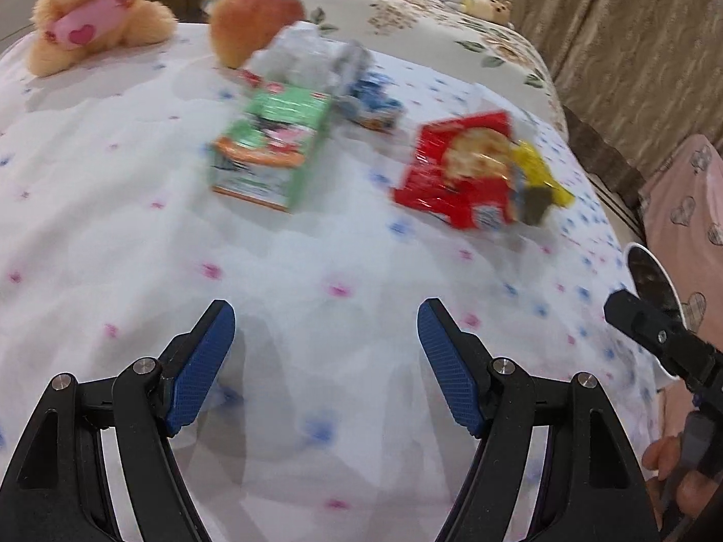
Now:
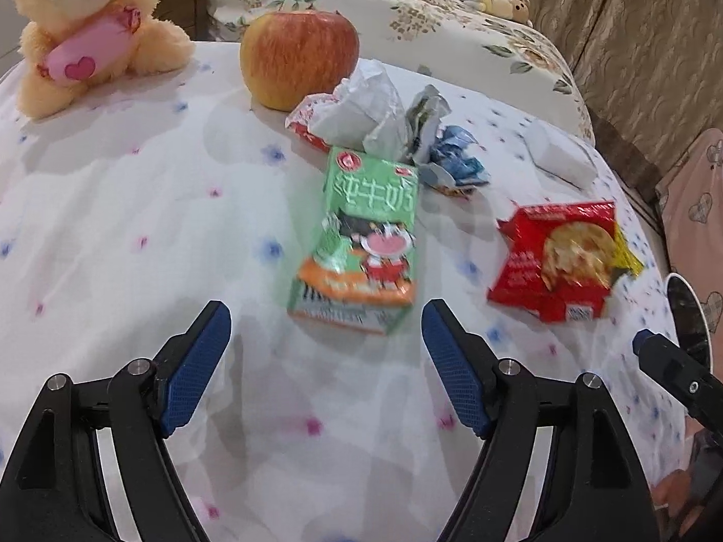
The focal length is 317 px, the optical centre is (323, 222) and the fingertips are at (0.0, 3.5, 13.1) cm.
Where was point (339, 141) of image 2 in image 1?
[269, 75]
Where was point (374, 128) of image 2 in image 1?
[295, 64]
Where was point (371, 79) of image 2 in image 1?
[299, 31]
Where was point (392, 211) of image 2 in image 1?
[300, 117]
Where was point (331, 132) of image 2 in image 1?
[263, 69]
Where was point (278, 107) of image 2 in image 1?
[237, 66]
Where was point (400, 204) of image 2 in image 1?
[309, 114]
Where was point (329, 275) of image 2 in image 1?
[239, 148]
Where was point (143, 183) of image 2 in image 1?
[122, 113]
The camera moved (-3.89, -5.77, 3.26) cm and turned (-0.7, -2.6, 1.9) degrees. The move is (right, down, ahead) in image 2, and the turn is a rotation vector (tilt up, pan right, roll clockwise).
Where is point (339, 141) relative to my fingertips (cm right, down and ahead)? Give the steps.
Same point in image 1: (269, 75)
Lens distortion: too large to triangulate
Depth by eye ~ 16.5 cm
Right of the camera ~ 0.9 cm
Down from the camera ~ -4.4 cm
Offset = (right, down, depth) - fingertips = (0.9, -4.4, 16.5) - (0.0, 3.5, 13.1) = (0.9, -7.9, 3.4) cm
Between the fingers? no
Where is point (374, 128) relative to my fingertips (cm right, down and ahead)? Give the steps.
Same point in image 1: (295, 64)
Lens distortion: large, but it has little effect on this depth
Corrected for the turn = (295, 64) rotated by (0.7, 2.6, -1.9) degrees = (304, 60)
Shift in x = 304 - 374 = -70 px
Pixels from centre = 304 - 323 = -19 px
Depth = (focal length * move right - pixels from centre * move ahead) / shift = (317 * (-3.89) - (-19) * 3.26) / (-70) = (-1233.13 - (-61.94)) / (-70) = -1171.19 / (-70) = 16.7 cm
Right of the camera ~ 2.8 cm
Down from the camera ~ -5.2 cm
Offset = (right, down, depth) - fingertips = (2.8, -5.2, 16.7) - (0.0, 3.5, 13.1) = (2.8, -8.7, 3.6) cm
Between the fingers? no
